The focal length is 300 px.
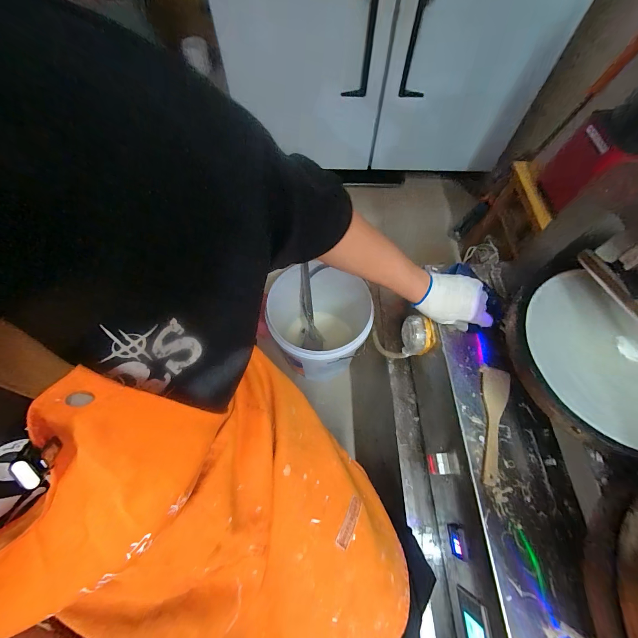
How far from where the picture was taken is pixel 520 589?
43.0 centimetres

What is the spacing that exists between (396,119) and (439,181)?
36.0 cm

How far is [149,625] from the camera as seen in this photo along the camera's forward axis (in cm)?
36.6

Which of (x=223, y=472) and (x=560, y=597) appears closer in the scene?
(x=223, y=472)

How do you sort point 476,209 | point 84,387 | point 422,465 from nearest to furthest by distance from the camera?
point 84,387
point 422,465
point 476,209

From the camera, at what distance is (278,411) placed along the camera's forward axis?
18.02 inches

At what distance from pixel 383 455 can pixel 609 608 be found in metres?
0.687

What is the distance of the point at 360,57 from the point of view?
1.024m

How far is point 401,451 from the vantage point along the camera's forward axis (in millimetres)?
710

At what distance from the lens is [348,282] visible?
95.1 cm

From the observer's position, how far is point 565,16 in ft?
3.140

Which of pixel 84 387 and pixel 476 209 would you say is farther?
pixel 476 209

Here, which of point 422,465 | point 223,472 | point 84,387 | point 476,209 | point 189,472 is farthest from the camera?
point 476,209

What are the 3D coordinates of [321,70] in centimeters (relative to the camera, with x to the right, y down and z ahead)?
(1.1, -91.0, 108.8)

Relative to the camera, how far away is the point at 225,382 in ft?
0.970

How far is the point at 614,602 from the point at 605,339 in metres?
0.313

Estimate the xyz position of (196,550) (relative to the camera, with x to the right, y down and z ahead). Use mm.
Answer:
(-142, 270, 345)

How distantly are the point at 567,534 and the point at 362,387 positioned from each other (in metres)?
0.671

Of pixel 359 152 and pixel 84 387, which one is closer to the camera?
pixel 84 387

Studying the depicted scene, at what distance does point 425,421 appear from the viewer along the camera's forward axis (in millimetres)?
731

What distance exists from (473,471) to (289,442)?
0.315 meters

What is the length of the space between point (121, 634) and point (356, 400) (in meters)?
0.809

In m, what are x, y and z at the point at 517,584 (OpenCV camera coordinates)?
(0.289, 0.388, 0.432)
